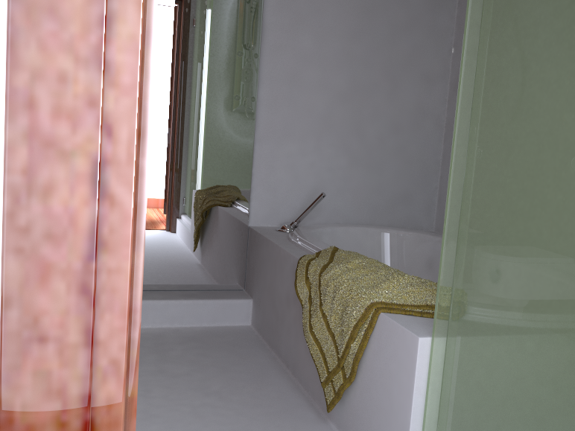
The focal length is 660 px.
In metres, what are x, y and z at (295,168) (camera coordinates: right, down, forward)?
(0.04, -0.24, 3.32)

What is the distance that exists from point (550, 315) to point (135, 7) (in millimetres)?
1063

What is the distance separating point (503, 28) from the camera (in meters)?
1.42

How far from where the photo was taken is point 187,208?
3164 mm

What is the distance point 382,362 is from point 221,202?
1.59 m

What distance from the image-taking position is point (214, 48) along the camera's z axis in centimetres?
309

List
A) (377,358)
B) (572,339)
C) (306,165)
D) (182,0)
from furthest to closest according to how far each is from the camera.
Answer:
(306,165), (182,0), (377,358), (572,339)

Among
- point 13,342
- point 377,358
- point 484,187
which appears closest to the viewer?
point 13,342

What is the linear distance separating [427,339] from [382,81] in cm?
203

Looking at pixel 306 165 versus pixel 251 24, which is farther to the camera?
pixel 306 165

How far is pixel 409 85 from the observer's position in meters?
3.43

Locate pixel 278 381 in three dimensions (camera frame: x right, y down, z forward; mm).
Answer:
(-31, 622, 2478)

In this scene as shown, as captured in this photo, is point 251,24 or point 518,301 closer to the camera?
point 518,301

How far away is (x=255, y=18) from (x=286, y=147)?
2.06 feet

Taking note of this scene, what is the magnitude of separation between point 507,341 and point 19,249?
3.80ft

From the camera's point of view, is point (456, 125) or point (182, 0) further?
point (182, 0)

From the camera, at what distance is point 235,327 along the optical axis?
10.2 ft

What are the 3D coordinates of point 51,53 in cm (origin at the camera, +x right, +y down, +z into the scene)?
(-15, -10, 42)

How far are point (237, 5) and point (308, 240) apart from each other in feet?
3.88

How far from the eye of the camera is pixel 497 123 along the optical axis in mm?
1432

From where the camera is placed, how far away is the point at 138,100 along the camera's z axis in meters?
0.45

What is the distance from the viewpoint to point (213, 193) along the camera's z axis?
3190mm

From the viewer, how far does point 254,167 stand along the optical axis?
10.7ft
